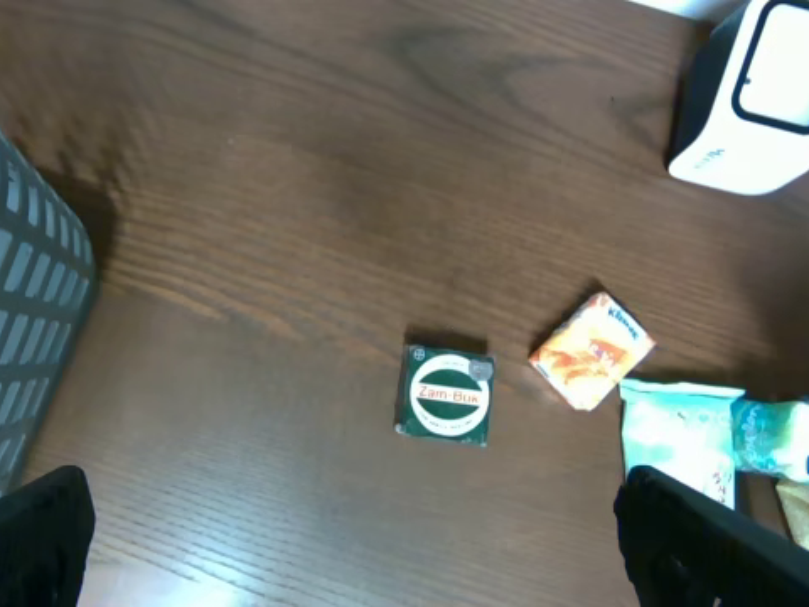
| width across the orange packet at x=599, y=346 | 5.4 cm |
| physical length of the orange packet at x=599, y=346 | 7.5 cm |
